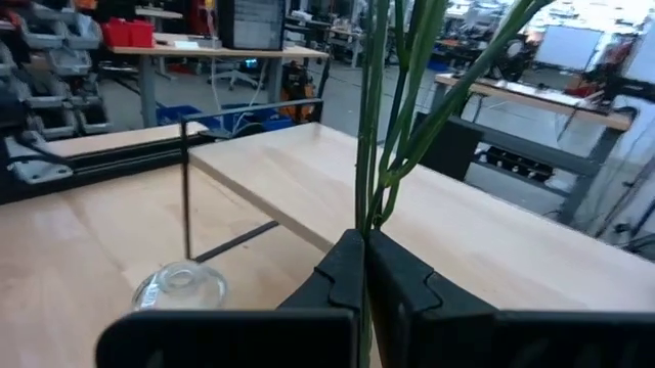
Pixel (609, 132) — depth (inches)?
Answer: Approximately 82.0 in.
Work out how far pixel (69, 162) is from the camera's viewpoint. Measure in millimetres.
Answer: Maybe 495 mm.
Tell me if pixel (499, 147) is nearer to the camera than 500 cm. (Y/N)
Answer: Y
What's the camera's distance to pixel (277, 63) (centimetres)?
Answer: The camera is 300.2 cm from pixel (277, 63).
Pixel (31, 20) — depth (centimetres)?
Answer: Somewhere near 154.6 cm.
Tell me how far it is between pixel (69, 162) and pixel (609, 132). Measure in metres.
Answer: 2.707 m
